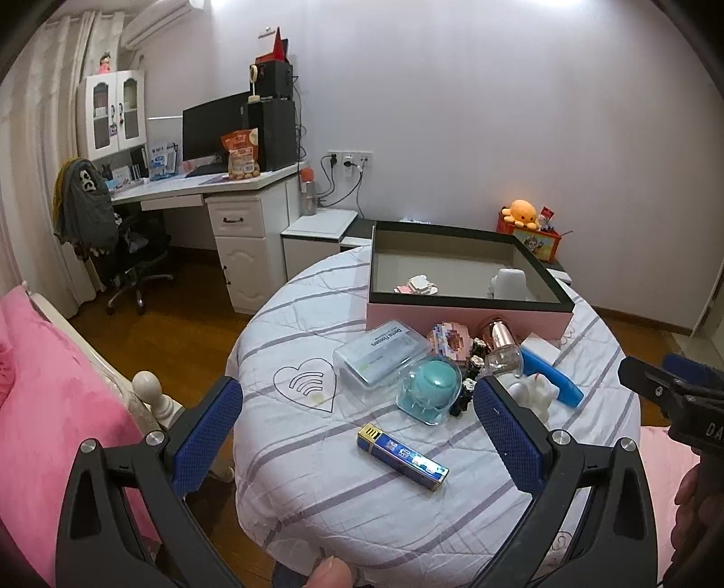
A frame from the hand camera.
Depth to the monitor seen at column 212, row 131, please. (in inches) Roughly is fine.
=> Approximately 50 inches
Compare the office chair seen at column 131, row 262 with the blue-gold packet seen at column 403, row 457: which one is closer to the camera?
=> The blue-gold packet
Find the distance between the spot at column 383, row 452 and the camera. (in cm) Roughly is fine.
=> Approximately 19 centimetres
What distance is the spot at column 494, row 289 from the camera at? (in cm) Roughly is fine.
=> Approximately 38 centimetres
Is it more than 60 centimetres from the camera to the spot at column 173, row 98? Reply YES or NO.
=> YES
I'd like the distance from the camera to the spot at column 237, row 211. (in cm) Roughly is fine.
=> Approximately 111 centimetres
